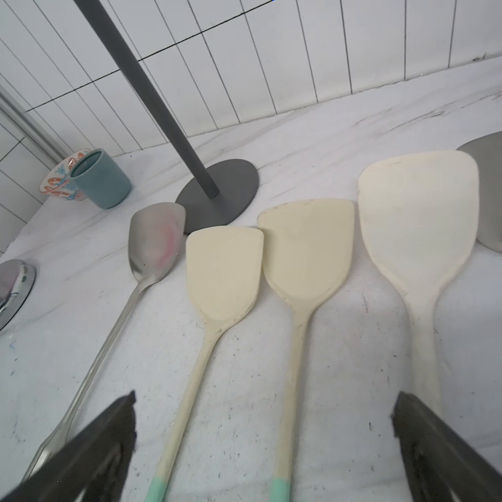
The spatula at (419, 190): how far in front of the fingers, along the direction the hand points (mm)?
174

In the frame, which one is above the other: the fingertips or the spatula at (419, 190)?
the spatula at (419, 190)

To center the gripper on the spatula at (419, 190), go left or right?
right

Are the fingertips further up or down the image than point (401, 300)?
down

